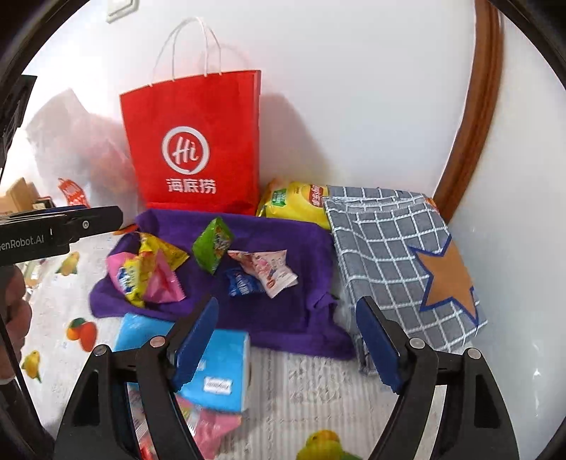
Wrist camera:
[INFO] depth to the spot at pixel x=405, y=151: 0.412 m.
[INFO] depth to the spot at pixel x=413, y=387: 0.047 m.
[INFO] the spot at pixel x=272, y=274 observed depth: 0.272 m.
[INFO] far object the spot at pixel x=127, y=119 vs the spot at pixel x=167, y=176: The spot at pixel x=167, y=176.
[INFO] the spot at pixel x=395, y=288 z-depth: 0.296 m.
